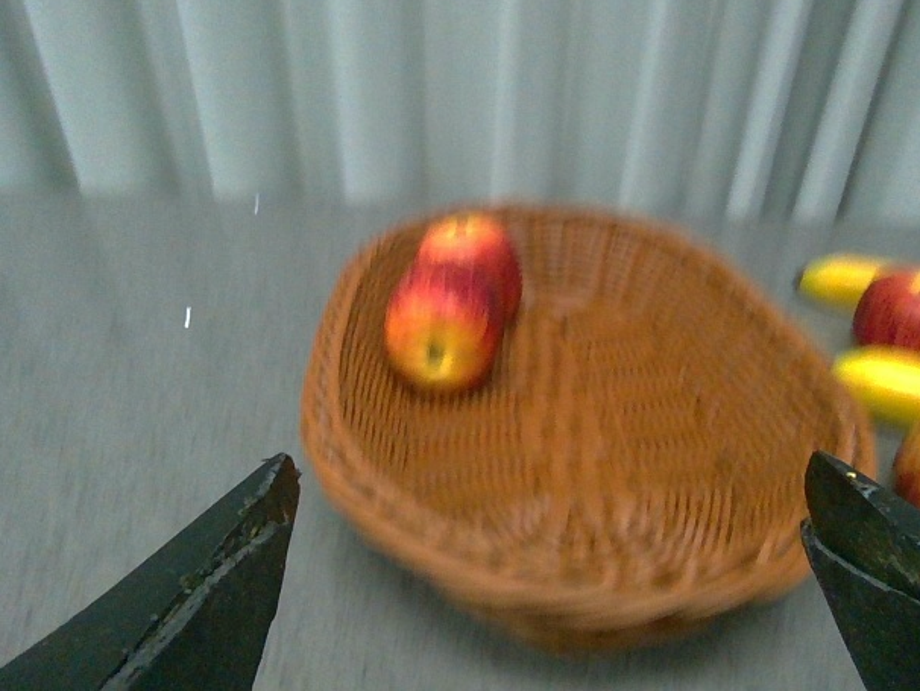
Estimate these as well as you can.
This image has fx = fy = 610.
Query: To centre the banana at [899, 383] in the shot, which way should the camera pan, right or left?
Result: right
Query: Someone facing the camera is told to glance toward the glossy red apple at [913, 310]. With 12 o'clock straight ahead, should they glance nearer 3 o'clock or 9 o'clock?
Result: 9 o'clock
